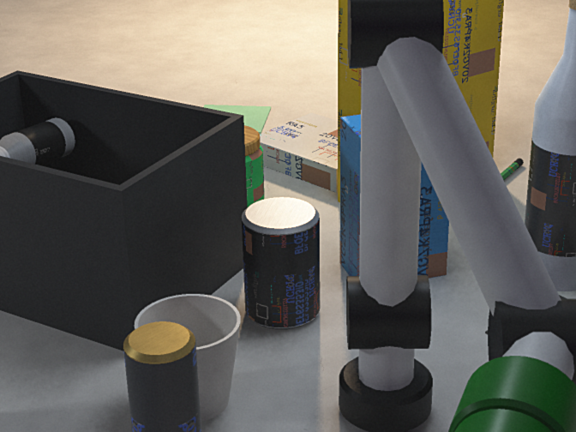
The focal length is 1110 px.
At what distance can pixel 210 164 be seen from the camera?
107.7 cm

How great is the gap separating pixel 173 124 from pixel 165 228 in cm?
16.2

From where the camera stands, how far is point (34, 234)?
1.039 metres

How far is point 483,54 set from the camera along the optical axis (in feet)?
4.232

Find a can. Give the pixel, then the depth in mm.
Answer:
(281, 262), 1033 mm

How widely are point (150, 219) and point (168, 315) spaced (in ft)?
0.308

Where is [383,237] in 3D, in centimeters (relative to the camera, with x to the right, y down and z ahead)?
(7.4, 1.6, 85.8)

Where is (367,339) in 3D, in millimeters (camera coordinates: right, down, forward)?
(64, 99, 890)

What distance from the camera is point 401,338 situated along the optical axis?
2.917ft

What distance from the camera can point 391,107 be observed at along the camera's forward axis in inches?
32.02

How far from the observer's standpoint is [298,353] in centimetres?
103.3

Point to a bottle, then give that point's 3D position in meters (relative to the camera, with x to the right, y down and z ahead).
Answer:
(571, 155), at (0.270, -0.058, 1.058)

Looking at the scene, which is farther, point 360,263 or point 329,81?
point 329,81

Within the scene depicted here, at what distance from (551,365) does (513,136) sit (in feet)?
2.819

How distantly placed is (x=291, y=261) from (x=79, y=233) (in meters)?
0.196

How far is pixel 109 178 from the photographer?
1231 millimetres

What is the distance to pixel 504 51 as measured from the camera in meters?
1.810

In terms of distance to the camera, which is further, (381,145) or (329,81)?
(329,81)

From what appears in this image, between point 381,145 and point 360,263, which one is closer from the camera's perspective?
point 381,145
